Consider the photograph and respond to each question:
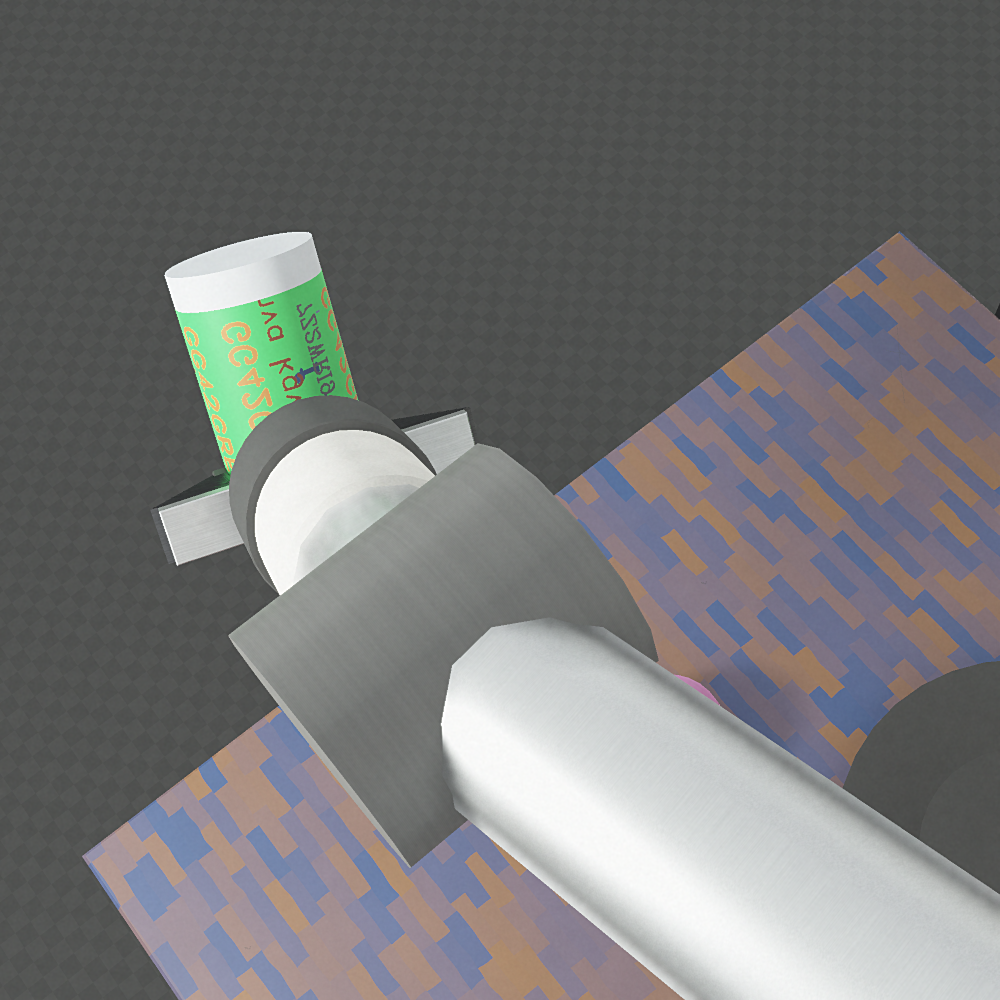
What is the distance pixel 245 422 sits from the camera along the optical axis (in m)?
0.648

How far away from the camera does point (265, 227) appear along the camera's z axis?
1.852 meters

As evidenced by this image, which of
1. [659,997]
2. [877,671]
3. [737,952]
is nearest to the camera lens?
[737,952]

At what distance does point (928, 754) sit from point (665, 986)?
0.677 ft

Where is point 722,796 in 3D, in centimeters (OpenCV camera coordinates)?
(5.3, 7.1, 37.0)

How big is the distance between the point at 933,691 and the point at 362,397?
95.8cm

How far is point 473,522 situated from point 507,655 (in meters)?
0.040

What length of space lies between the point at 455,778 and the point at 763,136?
1568 mm

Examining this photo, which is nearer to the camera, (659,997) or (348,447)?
(348,447)

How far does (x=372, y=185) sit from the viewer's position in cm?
186.7

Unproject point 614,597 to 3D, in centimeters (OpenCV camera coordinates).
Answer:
(3.2, 2.7, 42.6)

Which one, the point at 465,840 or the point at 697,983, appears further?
the point at 465,840

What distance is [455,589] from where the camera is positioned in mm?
419

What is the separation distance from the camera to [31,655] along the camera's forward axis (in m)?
1.647

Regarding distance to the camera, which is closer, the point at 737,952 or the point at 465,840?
the point at 737,952

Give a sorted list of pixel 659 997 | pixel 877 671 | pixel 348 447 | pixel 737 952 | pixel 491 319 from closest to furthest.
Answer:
1. pixel 737 952
2. pixel 348 447
3. pixel 659 997
4. pixel 877 671
5. pixel 491 319

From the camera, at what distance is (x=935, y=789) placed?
2.977ft

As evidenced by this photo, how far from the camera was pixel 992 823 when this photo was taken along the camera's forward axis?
0.897 meters

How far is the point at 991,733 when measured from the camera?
915 millimetres

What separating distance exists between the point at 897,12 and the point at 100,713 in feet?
4.181

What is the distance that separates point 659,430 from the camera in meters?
1.021

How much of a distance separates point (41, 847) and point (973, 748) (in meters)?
1.009

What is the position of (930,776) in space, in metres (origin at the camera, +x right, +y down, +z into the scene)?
(0.254, 0.163, 0.908)
